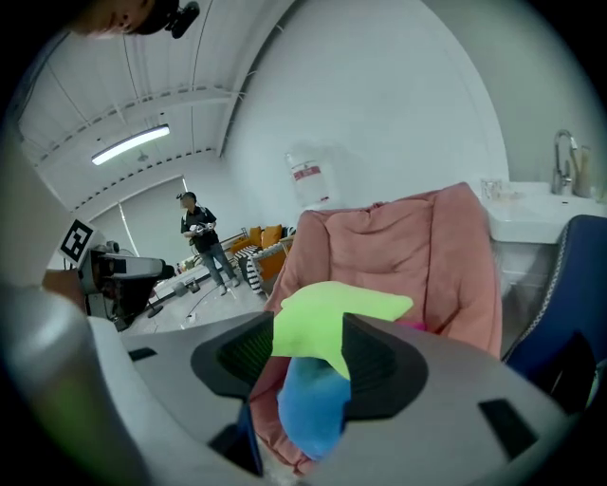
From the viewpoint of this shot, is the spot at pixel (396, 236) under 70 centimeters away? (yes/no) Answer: Yes.
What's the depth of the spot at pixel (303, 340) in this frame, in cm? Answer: 23.5
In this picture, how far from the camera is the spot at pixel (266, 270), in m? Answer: 1.518
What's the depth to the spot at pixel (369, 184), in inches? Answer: 34.0
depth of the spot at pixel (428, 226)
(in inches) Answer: 13.7
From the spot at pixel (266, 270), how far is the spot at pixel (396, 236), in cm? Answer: 136.4
